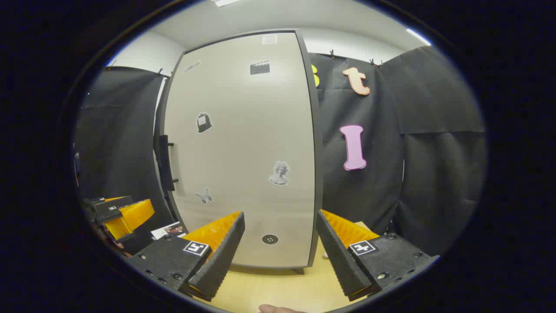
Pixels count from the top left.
am i right that the point at (300, 252) is further from camera than the point at (286, 147)
Write 1 for yes and 0 for no. Answer: 1
is the point at (276, 65) nearer to camera compared to the point at (346, 216)
Write 1 for yes and 0 for no. Answer: 1
Which is closer to where the photo was taken from, the point at (345, 80) or the point at (194, 157)? Answer: The point at (194, 157).
Please tell me the depth of the point at (375, 145) as seen from the camera. Answer in metres. Answer: 0.77 meters.
